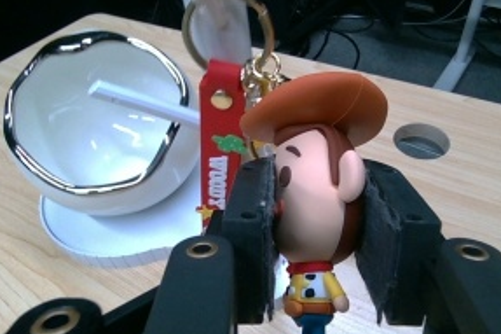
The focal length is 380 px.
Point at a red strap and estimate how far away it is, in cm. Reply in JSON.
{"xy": [220, 111], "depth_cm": 14.1}
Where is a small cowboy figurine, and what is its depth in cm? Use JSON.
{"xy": [322, 114], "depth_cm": 10.2}
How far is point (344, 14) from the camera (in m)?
1.85
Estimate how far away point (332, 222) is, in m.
0.09
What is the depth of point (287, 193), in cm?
9.8
